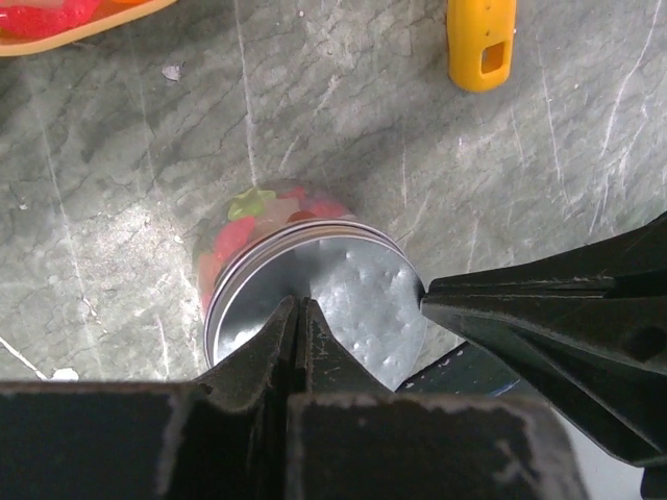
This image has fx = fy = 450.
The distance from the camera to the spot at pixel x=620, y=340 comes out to 103 millimeters.
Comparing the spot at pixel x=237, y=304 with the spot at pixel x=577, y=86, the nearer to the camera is the spot at pixel x=237, y=304.
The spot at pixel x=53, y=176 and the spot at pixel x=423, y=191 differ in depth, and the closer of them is the spot at pixel x=53, y=176.
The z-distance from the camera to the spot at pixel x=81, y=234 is 178 millimeters.
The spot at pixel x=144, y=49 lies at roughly 160 millimeters from the camera.
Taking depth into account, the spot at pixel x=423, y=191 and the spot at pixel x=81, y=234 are 161 millimeters apart.
